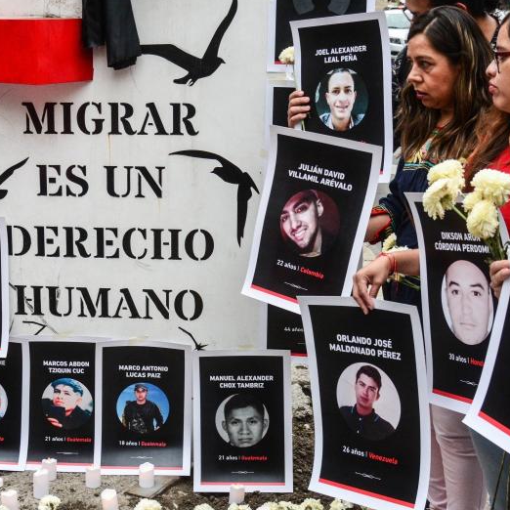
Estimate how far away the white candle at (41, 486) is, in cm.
404.7
